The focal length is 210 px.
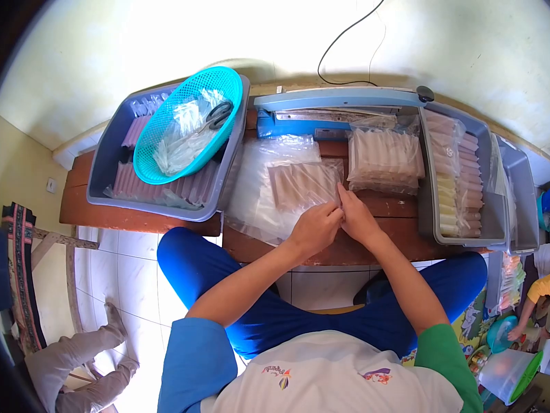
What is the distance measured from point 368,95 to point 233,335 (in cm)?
60.4

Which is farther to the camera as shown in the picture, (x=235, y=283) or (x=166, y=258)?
(x=166, y=258)

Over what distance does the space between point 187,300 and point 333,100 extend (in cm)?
53.7

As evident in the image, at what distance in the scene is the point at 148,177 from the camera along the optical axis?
1.309 feet

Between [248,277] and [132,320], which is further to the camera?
[132,320]

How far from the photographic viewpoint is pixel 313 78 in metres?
0.508

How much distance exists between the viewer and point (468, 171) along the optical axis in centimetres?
41.0

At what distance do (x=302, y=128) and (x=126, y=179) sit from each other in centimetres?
55.1

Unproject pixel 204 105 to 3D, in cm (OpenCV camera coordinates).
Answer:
(-19.2, -26.4, 48.7)

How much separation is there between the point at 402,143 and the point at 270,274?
0.420m

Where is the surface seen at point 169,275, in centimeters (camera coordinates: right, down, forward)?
(-23.4, 14.6, 40.4)

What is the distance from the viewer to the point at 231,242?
503mm

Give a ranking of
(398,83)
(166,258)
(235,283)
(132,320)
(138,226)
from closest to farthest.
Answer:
(235,283)
(166,258)
(398,83)
(138,226)
(132,320)

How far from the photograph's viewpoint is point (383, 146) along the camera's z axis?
42.4cm

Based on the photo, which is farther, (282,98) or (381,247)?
(282,98)

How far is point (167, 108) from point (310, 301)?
31.29 inches

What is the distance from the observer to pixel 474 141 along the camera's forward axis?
16.60 inches

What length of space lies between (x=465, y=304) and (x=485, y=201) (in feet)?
1.053

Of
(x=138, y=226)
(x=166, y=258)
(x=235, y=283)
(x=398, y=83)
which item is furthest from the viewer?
(x=138, y=226)

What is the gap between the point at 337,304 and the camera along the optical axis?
2.363ft

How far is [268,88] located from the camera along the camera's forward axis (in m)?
0.542

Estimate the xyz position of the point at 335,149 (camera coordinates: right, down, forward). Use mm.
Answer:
(157, -152, 528)

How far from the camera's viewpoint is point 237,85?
1.304 ft
